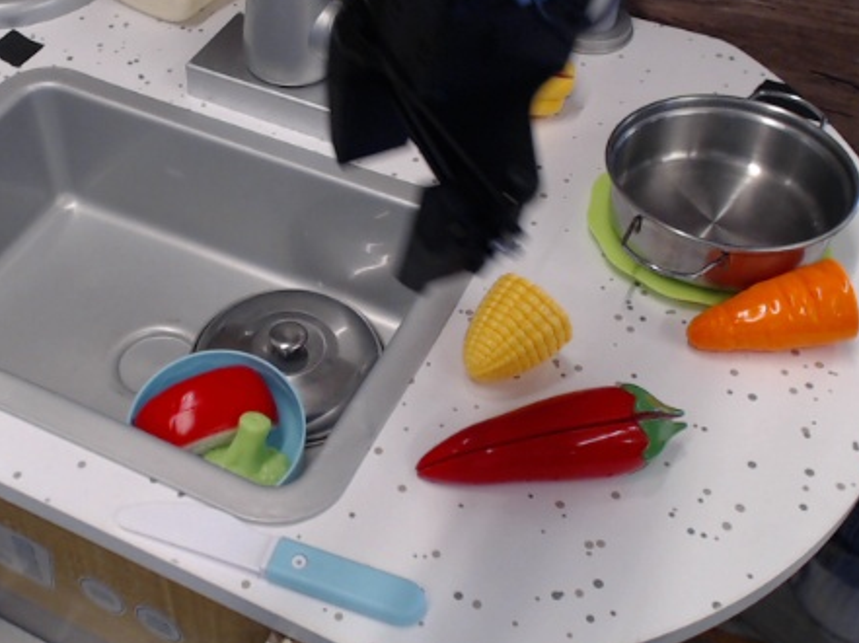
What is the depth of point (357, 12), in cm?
35.3
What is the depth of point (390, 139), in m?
0.39
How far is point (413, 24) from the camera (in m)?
0.31
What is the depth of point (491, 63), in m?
0.31
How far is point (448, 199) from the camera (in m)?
0.32
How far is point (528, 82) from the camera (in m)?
0.32
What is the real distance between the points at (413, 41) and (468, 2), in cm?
2.5
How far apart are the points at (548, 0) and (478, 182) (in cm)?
5.0
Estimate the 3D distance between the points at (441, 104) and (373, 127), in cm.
6.8
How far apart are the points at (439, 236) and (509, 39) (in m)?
0.06
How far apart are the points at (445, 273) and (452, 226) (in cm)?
4.1
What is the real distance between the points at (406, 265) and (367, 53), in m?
0.06
